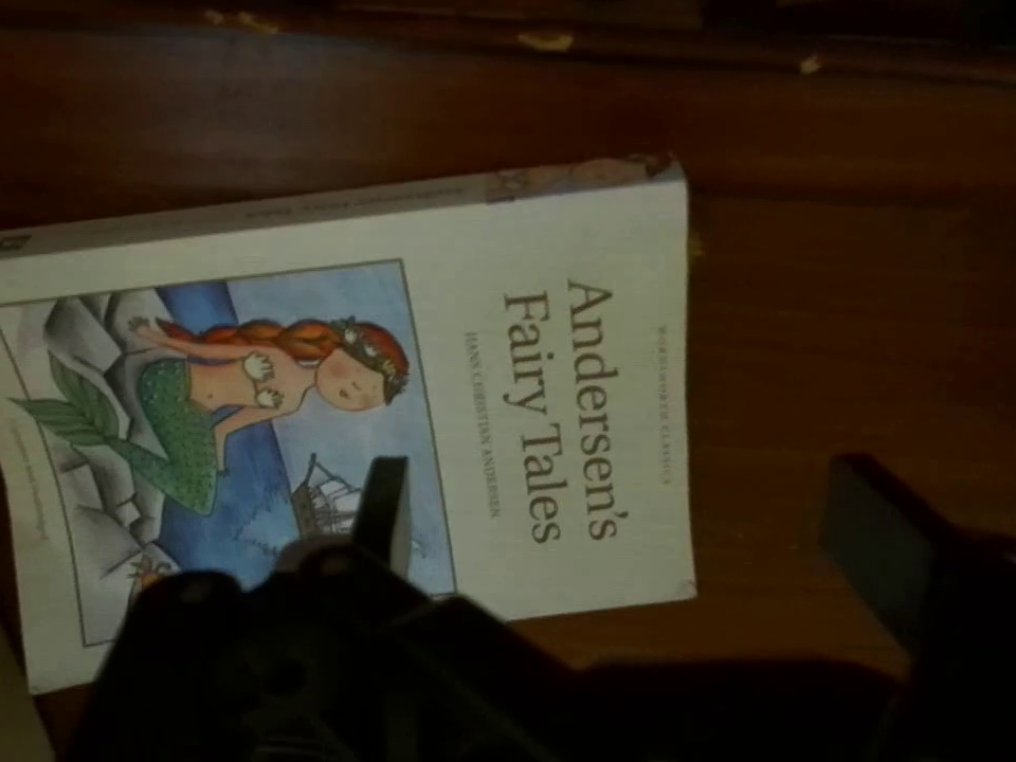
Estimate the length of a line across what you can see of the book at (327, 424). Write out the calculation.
Actual span: about 19.9 cm
Edge pixels: (0, 464), (684, 381)
Apparent span = sqrt((684 - 0)^2 + (464 - 381)^2) = 689 px
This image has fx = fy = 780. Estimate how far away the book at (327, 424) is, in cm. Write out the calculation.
Depth = focal length * actual span / apparent span = 780 * 19.9 / 689 = 22.5 cm
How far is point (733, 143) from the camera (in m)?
0.207
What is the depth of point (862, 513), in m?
0.147
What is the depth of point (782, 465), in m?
0.260
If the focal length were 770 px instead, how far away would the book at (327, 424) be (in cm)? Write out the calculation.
Depth = focal length * actual span / apparent span = 770 * 19.9 / 689 = 22.2 cm
